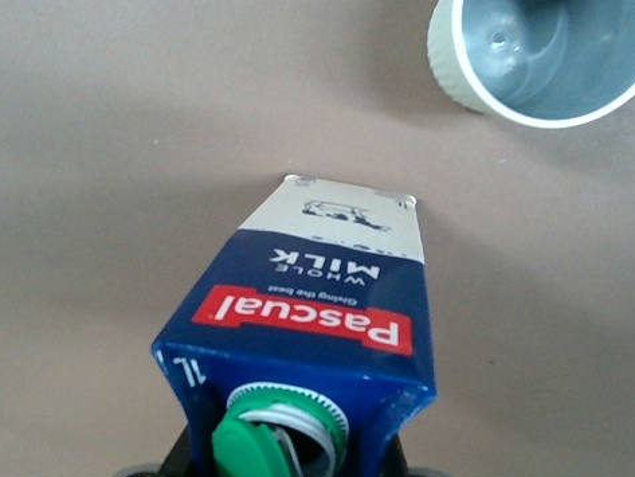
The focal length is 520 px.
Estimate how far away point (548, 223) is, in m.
0.304
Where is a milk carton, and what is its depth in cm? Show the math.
Pixel: (291, 355)
Endpoints: (172, 385), (432, 362)
Span in the image = sqrt((432 - 172)^2 + (385 - 362)^2) = 261 px
Actual span ≈ 6.2 cm
Distance = focal length * actual span / span in the image = 520 * 6.2 / 261 = 12.4 cm
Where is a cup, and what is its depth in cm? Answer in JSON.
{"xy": [552, 28], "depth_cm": 27.0}
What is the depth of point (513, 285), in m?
0.316
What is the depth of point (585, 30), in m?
0.250
